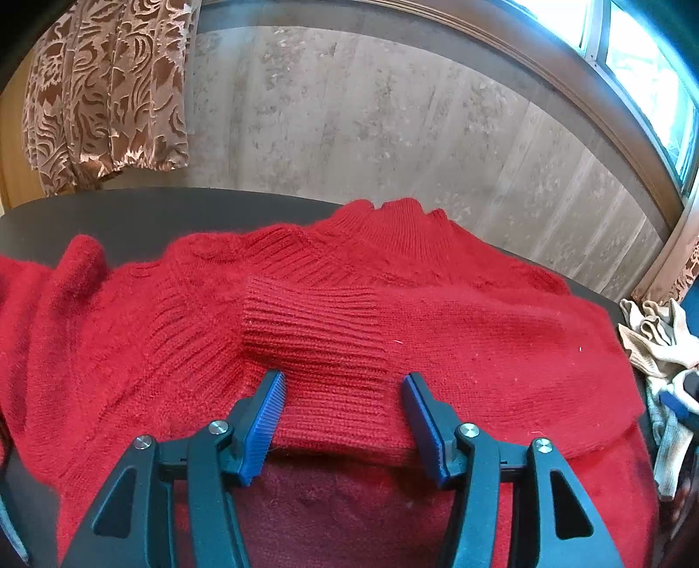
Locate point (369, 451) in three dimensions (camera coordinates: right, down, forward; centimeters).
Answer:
(1.0, 6.3, 10.2)

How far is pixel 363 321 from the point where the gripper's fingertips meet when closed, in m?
0.029

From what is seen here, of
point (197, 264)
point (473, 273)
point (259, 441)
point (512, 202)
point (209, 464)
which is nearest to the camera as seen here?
point (209, 464)

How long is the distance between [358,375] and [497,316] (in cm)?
10.5

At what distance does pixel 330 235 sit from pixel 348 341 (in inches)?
4.16

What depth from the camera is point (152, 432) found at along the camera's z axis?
0.093 metres

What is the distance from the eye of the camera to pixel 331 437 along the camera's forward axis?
0.343 ft

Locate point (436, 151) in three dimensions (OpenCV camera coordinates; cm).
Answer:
(17.3, -29.0, 43.6)

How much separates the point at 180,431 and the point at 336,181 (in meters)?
0.502

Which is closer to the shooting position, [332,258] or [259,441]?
[259,441]

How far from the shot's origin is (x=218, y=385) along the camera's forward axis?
0.116 meters

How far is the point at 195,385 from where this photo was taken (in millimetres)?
112

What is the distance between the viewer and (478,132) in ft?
1.278

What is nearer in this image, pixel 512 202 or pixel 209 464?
pixel 209 464

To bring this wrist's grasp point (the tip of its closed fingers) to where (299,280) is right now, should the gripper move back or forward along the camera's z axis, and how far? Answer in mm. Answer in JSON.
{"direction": "forward", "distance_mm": 38}

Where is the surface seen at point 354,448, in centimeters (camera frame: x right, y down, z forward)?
(0.4, 6.1, 10.2)

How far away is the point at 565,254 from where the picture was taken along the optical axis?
1.787 feet

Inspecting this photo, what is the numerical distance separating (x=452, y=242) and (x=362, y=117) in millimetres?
320

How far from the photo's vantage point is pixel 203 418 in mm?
103

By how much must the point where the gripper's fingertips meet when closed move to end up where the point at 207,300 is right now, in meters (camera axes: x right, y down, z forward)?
(-0.081, -0.036, 0.015)

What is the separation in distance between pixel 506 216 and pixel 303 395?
582mm

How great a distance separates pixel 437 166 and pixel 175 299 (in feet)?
1.647

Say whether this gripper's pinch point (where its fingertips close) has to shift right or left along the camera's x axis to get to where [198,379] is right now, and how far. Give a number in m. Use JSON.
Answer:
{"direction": "left", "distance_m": 0.072}

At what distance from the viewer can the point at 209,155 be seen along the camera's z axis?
0.416m

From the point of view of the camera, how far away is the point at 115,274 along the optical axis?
14.3 cm

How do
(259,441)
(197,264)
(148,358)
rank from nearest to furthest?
(259,441), (148,358), (197,264)

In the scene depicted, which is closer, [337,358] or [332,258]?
[337,358]
